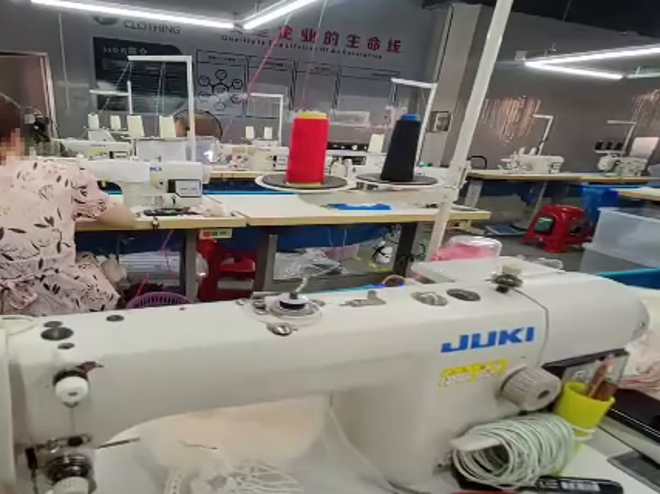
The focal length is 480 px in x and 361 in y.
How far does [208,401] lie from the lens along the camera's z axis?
0.270 meters

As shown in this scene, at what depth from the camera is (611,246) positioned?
383.3 cm

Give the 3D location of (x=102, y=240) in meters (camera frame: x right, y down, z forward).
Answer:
(-0.798, -0.028, 1.588)

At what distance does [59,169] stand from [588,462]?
1.140 m

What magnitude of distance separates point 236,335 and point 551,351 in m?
0.334

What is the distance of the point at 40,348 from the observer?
0.757 ft

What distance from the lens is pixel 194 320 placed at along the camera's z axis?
0.947ft

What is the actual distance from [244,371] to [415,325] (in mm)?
132

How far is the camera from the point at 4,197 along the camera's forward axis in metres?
0.931

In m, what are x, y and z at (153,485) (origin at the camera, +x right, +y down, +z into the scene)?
(-0.143, 0.257, 0.360)

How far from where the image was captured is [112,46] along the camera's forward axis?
17.339 ft

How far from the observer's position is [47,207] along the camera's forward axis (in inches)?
39.05

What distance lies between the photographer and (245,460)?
39.8 cm

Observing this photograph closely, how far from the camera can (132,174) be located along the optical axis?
1490mm

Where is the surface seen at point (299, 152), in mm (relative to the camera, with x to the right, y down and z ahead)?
(-41, -148, 583)
